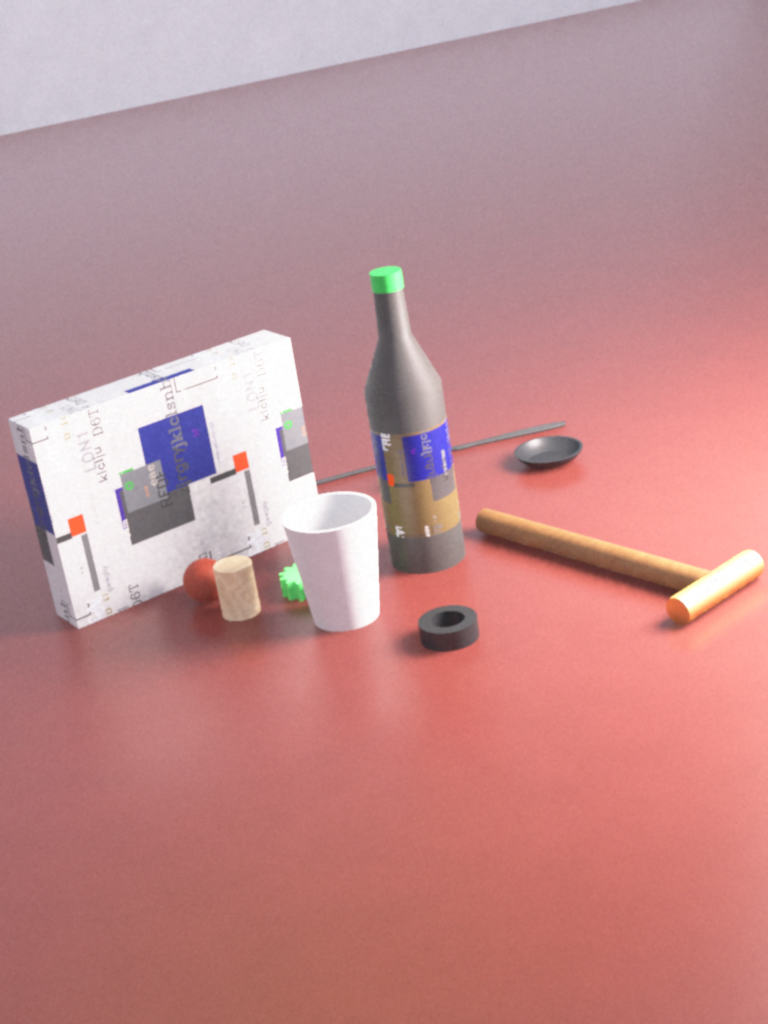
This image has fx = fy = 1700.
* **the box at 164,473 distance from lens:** 1.70 metres
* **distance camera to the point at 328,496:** 1.62 metres
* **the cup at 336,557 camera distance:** 1.56 metres
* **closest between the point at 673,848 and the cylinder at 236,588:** The point at 673,848
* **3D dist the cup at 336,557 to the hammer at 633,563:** 0.28 metres
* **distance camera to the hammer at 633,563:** 1.59 metres
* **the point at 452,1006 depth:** 1.10 metres
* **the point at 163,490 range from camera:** 1.70 metres
